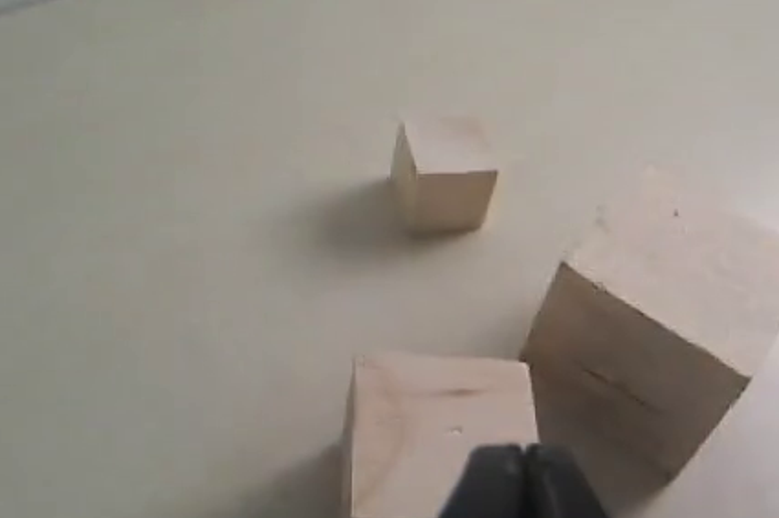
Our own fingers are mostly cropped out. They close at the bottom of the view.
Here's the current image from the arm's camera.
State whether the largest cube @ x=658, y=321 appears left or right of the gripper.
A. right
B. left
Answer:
A
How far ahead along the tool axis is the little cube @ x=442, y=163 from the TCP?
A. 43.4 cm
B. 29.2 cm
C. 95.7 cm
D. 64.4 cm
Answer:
B
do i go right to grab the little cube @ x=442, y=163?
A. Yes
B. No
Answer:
B
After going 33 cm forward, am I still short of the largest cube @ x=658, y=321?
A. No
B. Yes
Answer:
A
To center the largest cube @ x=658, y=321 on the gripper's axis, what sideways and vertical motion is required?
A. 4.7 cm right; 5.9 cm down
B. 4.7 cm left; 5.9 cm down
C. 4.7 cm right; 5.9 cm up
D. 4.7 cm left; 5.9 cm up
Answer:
A
